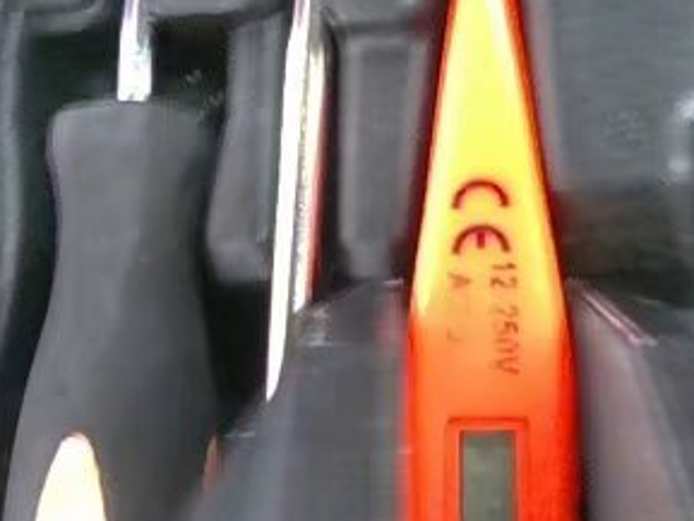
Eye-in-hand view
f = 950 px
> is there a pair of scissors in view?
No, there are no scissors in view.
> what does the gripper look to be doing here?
It looks to be reaching for or gripping one of the tools in a black moulded tray.
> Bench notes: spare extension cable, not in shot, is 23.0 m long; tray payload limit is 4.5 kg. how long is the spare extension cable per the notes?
The spare extension cable is 23.0 m long.
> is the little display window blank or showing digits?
Looks blank
> Distance of the slim screwdriver at (469, 382) from the lens?
3.5 inches
